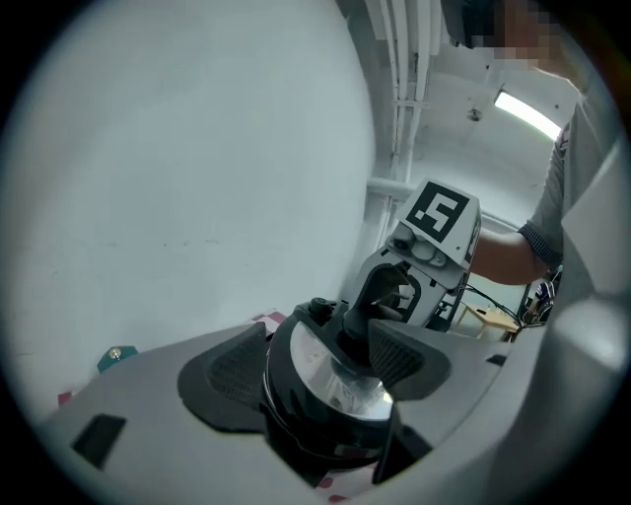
In this image, the depth of the spot at column 446, row 276 is roughly one hundred twenty millimetres.
Straight-line distance, the spot at column 365, row 121 to the spot at column 439, row 241: one thousand six hundred sixty-six millimetres.
The spot at column 439, row 241 and the spot at column 294, row 128 differ in depth, and the closer of them is the spot at column 439, row 241.
Between the spot at column 276, row 317 and the spot at column 331, row 263, the one lying at greater depth is the spot at column 331, row 263.
